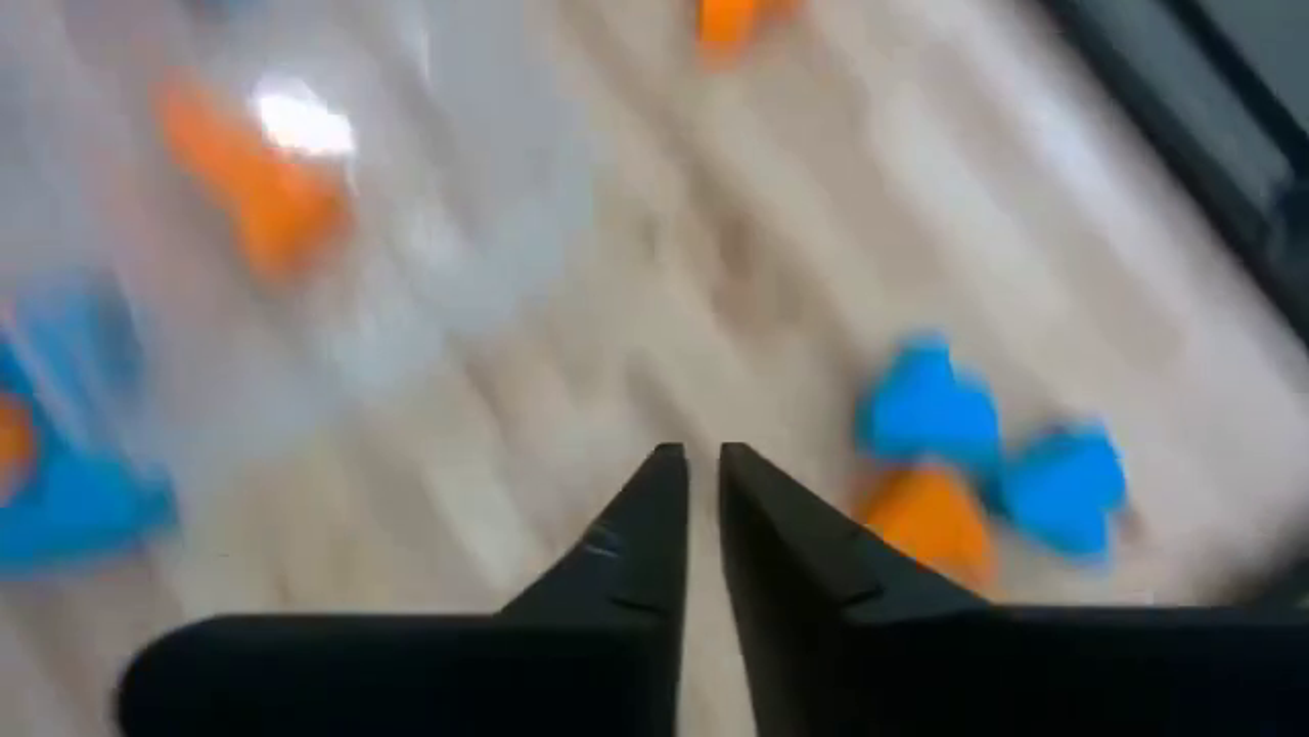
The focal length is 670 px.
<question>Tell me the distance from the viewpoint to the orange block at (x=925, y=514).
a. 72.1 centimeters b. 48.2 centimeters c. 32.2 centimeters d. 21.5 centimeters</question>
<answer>c. 32.2 centimeters</answer>
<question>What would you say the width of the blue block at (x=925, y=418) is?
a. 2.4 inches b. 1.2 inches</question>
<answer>a. 2.4 inches</answer>
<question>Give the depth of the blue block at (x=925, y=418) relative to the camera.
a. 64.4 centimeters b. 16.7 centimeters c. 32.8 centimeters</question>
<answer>c. 32.8 centimeters</answer>
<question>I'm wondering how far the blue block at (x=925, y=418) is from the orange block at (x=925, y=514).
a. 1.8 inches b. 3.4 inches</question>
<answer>a. 1.8 inches</answer>
